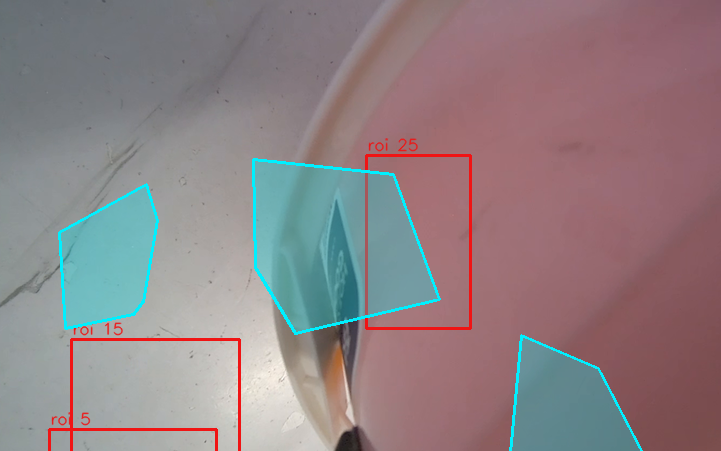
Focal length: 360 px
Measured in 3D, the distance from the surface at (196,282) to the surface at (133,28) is 137 mm.
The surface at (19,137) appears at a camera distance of 208 mm.
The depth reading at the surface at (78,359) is 226 mm.
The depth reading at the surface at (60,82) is 210 mm.
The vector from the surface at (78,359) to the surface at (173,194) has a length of 108 mm.
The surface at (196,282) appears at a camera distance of 236 mm.
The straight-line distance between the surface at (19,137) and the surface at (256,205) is 121 mm.
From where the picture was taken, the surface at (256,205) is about 240 mm away.
